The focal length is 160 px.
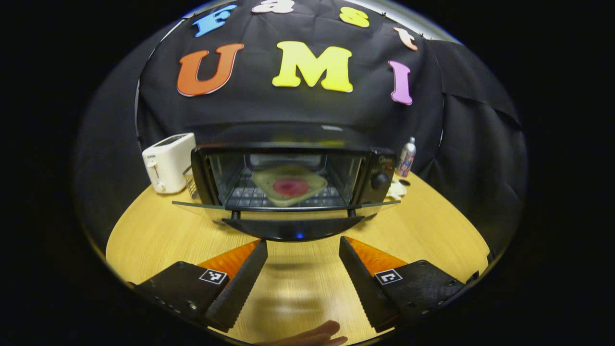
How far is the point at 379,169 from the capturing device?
0.717 ft

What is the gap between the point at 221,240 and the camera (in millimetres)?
240

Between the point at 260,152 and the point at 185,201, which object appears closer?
the point at 260,152

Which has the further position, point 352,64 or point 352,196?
point 352,64

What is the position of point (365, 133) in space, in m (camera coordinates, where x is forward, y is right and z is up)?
(0.637, 0.271, 0.221)

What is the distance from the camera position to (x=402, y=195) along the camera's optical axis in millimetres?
408

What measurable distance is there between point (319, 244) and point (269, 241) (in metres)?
0.094

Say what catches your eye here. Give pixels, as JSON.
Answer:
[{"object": "light wooden table", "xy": [153, 230]}]

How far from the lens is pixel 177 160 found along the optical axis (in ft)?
1.018

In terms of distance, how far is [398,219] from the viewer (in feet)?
1.032

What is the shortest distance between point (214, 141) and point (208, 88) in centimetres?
47.4

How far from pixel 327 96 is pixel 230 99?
38.4cm

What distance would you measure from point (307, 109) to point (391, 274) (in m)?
0.612

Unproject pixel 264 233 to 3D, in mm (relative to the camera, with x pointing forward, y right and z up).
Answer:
(118, -35, -55)

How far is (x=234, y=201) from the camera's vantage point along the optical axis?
0.276m

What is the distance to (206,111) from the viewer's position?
0.468 meters

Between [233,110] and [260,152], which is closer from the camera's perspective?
[260,152]

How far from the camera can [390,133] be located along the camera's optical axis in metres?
0.650
